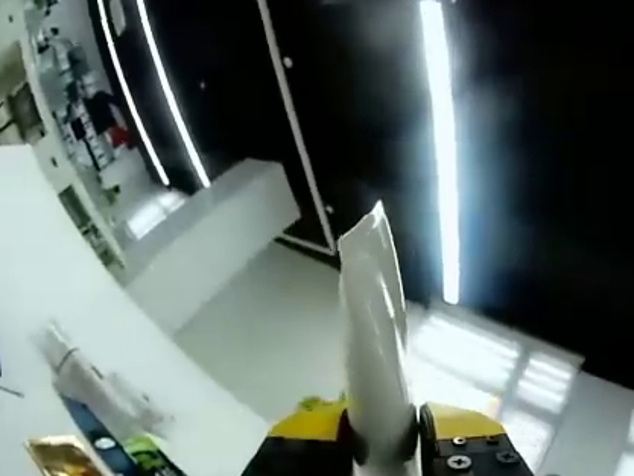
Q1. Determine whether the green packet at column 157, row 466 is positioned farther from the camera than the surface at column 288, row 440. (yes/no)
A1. yes

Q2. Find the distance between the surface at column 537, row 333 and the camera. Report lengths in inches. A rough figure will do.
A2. Roughly 95 inches from the viewpoint.

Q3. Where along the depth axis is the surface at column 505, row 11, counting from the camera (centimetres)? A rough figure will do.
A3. Around 119 centimetres.

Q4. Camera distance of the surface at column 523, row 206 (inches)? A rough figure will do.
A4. It's about 75 inches away.

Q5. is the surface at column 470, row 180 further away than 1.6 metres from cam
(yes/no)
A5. yes

